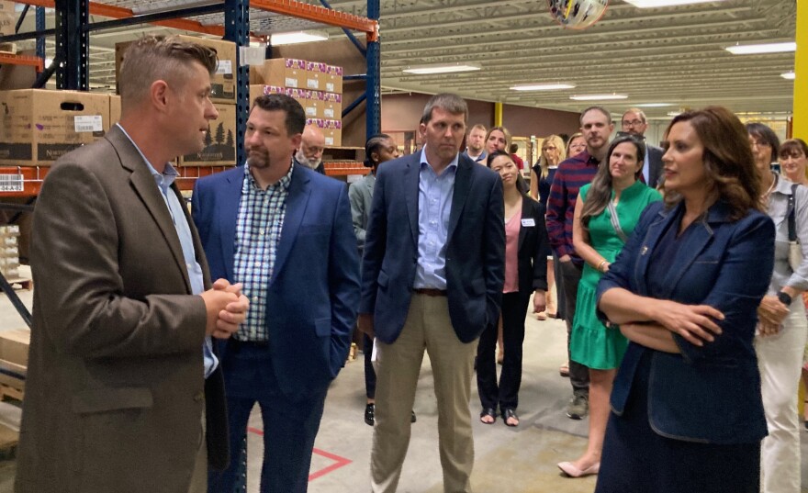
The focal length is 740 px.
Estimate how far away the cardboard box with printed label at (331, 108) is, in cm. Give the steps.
Opposite edges: (332, 93), (332, 119)
Physical size ≈ 17.4 cm
Size in pixels = 119 - 93 = 26 px
Depth = focal length × physical size / size in pixels = 740 × 17.4 / 26 = 495.2 cm
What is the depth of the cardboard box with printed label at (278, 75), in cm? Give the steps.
Opposite edges: (250, 71), (306, 74)
Physical size ≈ 33.1 cm
Size in pixels = √((306 - 250)² + (74 - 71)²) = 56 px
Depth = focal length × physical size / size in pixels = 740 × 33.1 / 56 = 437.4 cm
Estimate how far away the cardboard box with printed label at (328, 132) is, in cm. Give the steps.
Opposite edges: (307, 126), (341, 126)
Physical size ≈ 22.6 cm
Size in pixels = 341 - 307 = 34 px
Depth = focal length × physical size / size in pixels = 740 × 22.6 / 34 = 491.9 cm
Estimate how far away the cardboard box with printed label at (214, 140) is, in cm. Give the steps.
Opposite edges: (216, 103), (215, 166)
Physical size ≈ 29.0 cm
Size in pixels = √((216 - 215)² + (166 - 103)²) = 63 px
Depth = focal length × physical size / size in pixels = 740 × 29.0 / 63 = 340.6 cm
